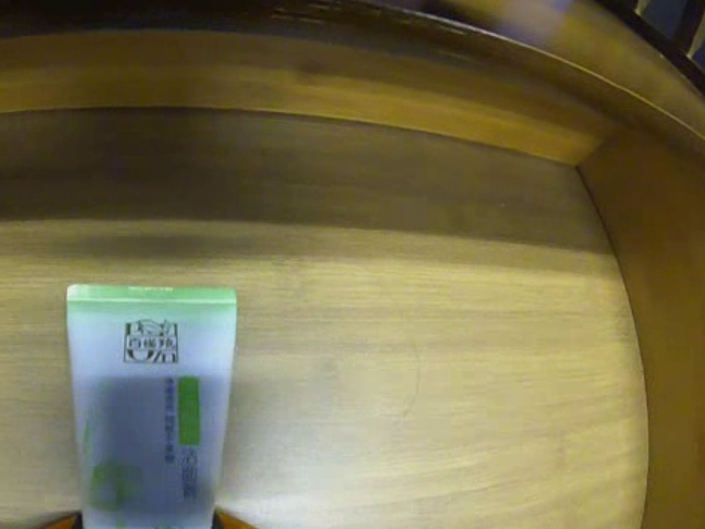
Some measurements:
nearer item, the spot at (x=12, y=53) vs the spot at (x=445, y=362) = spot at (x=12, y=53)
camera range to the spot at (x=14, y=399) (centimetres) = 12
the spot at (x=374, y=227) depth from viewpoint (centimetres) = 20
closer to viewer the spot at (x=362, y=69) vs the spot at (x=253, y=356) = spot at (x=253, y=356)
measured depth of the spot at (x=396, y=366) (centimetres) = 18
